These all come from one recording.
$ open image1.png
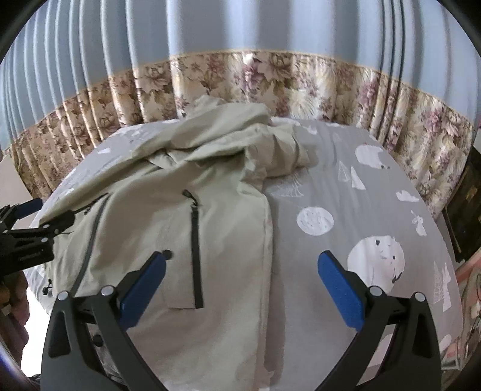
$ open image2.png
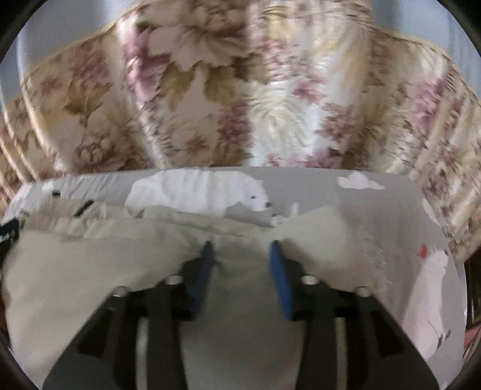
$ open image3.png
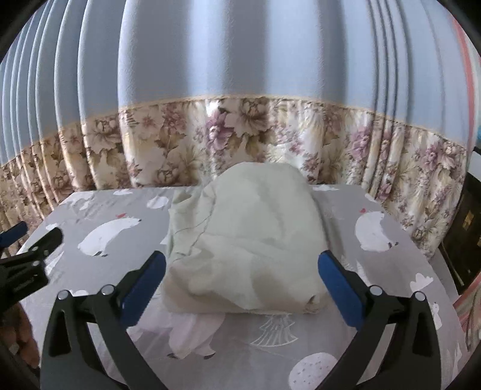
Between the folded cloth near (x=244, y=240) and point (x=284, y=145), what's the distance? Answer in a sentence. The direct distance between the folded cloth near (x=244, y=240) and point (x=284, y=145) works out to 39.8 centimeters.
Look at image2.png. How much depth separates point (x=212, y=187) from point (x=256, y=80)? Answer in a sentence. Measured from the camera, point (x=256, y=80) sits behind point (x=212, y=187) by 3.6 centimeters.
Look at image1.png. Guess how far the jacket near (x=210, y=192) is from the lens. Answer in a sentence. Looking through the camera, the jacket near (x=210, y=192) is about 30.5 centimeters away.
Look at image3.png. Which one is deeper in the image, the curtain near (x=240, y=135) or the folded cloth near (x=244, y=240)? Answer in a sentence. Out of the folded cloth near (x=244, y=240) and the curtain near (x=240, y=135), the one further from the camera is the curtain.
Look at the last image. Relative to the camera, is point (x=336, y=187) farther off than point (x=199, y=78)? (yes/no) Yes
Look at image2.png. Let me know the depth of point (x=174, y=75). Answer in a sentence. Seen from the camera, point (x=174, y=75) lies at a depth of 19.8 centimeters.
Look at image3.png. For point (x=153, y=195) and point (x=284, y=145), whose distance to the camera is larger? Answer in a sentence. Out of point (x=153, y=195) and point (x=284, y=145), the one further from the camera is point (x=284, y=145).
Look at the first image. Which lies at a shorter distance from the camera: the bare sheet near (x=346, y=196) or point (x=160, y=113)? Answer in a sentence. Between the bare sheet near (x=346, y=196) and point (x=160, y=113), the one closer to the camera is the bare sheet near (x=346, y=196).
